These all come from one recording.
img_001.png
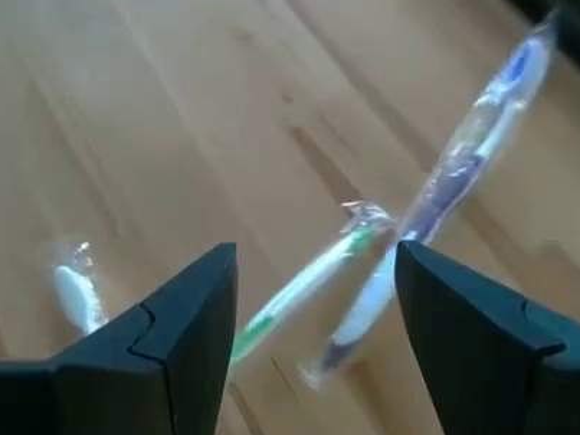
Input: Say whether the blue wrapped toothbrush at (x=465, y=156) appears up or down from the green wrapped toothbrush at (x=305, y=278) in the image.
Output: up
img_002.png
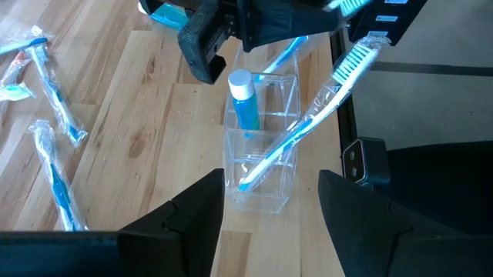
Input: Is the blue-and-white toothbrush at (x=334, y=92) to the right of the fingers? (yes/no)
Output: yes
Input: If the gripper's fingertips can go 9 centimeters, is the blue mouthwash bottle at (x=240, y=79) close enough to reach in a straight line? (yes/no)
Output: no
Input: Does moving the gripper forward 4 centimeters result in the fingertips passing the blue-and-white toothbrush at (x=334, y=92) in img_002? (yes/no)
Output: no
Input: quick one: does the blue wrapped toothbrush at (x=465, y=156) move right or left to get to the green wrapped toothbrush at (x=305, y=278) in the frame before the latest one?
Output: left
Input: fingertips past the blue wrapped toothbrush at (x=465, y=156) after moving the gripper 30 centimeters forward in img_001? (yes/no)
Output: yes
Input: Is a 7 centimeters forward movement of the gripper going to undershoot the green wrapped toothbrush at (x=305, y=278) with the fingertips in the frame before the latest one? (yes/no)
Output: yes
